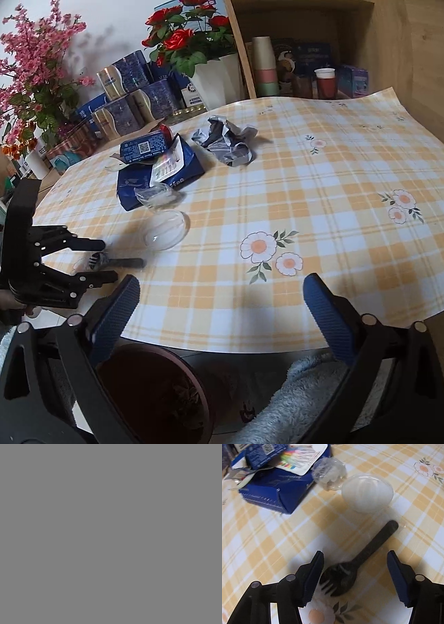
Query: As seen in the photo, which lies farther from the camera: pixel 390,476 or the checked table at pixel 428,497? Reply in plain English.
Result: It's pixel 390,476.
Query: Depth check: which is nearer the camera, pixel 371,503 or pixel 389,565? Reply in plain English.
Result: Should be pixel 389,565.
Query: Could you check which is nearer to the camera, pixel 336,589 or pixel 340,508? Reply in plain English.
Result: Pixel 336,589, I think.
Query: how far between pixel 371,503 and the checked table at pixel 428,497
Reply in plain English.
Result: About 3.5 inches apart.
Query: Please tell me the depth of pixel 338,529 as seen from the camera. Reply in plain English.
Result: Its depth is about 5.7 inches.
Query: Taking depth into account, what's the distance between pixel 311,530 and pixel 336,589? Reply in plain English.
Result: Estimated: 2.8 inches.
